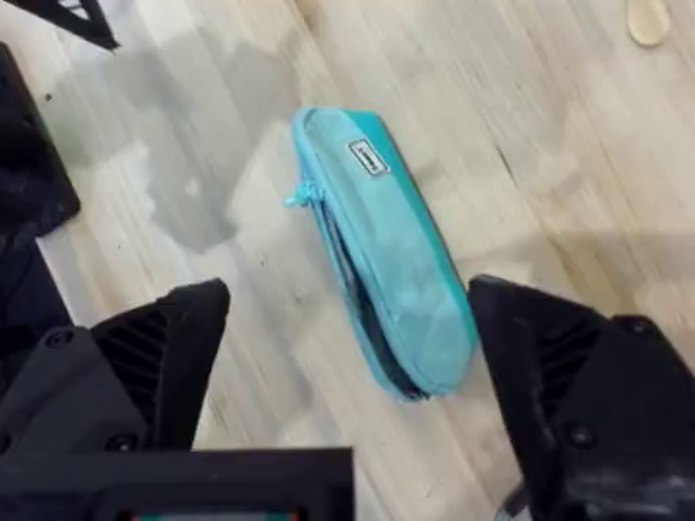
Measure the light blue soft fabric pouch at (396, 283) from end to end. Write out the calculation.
True size ≈ 23.2 cm
Edges: (308, 109), (449, 389)
Size in pixels = sqrt((449 - 308)^2 + (389 - 109)^2) = 313 px
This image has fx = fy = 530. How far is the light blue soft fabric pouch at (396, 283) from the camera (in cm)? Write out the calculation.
Distance from the camera = focal length * true size / size in pixels = 530 * 23.2 / 313 = 39.3 cm
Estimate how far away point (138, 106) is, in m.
0.510
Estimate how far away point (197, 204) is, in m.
0.497
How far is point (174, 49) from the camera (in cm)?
49.4
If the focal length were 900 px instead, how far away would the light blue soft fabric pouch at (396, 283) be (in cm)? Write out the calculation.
Distance from the camera = focal length * true size / size in pixels = 900 * 23.2 / 313 = 66.7 cm
